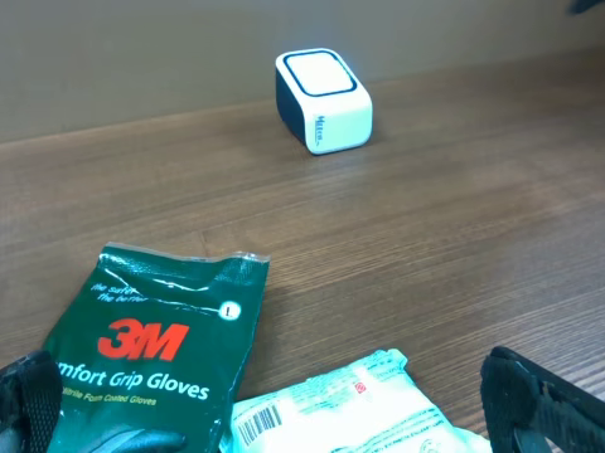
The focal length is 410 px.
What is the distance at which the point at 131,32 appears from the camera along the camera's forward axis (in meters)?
0.498

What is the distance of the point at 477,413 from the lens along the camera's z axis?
247 millimetres

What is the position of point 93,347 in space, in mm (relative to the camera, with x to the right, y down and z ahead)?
(-132, 77, 248)

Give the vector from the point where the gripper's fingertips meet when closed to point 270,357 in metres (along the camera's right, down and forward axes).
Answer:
(-0.014, 0.053, 0.176)

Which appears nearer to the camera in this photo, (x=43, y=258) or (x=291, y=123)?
(x=43, y=258)

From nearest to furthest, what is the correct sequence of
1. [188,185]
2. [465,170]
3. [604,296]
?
[604,296]
[188,185]
[465,170]

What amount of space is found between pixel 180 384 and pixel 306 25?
529mm

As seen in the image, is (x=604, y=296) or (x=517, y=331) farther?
(x=604, y=296)

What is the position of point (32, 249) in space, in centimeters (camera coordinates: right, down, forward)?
(-24.1, 2.1, 34.6)

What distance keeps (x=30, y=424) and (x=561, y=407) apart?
0.330ft

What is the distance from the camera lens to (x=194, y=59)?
550mm

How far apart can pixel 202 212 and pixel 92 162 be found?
0.177 metres

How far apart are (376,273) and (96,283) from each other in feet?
0.711

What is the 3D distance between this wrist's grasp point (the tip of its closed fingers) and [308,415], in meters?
0.135

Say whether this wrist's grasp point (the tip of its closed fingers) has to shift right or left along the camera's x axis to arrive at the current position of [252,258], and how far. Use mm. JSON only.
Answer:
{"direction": "left", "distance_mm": 30}

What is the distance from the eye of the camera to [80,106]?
52.1 centimetres

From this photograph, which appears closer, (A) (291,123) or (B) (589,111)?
(A) (291,123)

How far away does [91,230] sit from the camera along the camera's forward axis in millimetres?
368

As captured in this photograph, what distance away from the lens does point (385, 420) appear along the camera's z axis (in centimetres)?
20.9

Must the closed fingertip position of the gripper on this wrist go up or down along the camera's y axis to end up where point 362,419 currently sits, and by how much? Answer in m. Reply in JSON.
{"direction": "down", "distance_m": 0.064}

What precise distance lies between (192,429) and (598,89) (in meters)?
0.770

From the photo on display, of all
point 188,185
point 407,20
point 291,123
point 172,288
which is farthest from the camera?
point 407,20

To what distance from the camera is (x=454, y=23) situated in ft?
2.271

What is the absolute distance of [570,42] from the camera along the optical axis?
832mm

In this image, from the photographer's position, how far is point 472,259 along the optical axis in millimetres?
352

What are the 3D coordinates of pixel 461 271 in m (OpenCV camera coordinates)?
(0.128, 0.036, 0.341)

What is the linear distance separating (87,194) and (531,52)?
821 mm
